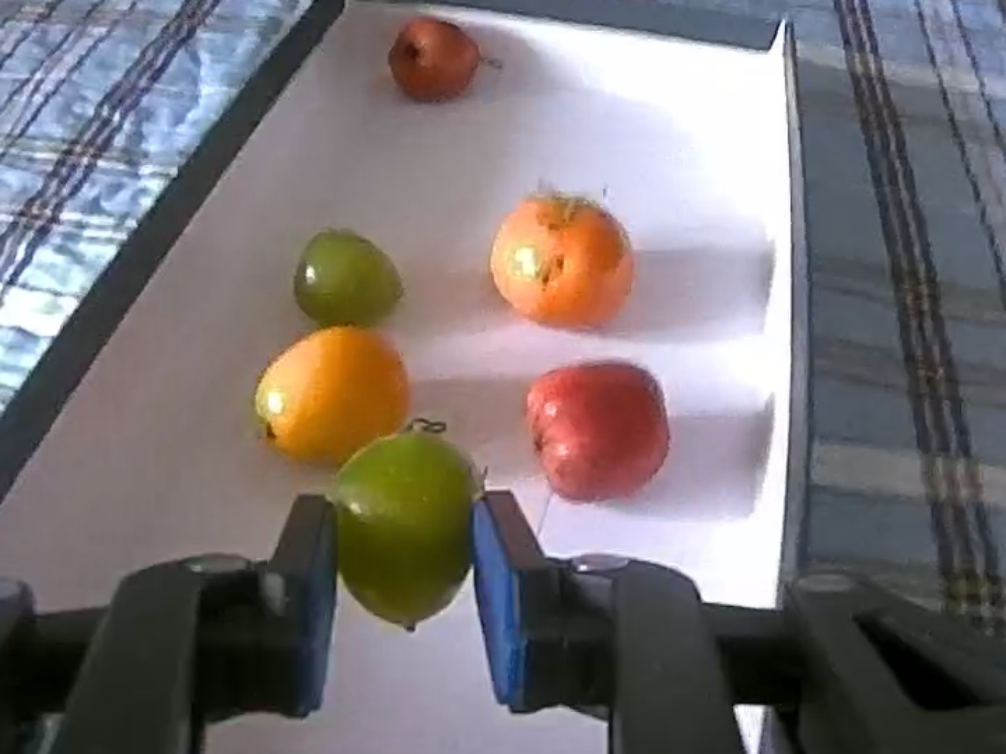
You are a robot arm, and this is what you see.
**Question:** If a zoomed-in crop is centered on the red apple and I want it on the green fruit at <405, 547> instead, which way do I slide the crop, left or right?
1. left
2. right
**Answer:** 1.

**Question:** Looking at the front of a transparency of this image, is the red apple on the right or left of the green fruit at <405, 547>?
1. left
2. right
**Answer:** 2.

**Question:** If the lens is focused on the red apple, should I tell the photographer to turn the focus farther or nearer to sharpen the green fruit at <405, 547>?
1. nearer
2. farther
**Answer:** 1.

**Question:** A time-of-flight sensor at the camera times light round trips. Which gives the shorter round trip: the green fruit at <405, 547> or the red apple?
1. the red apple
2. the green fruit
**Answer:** 2.

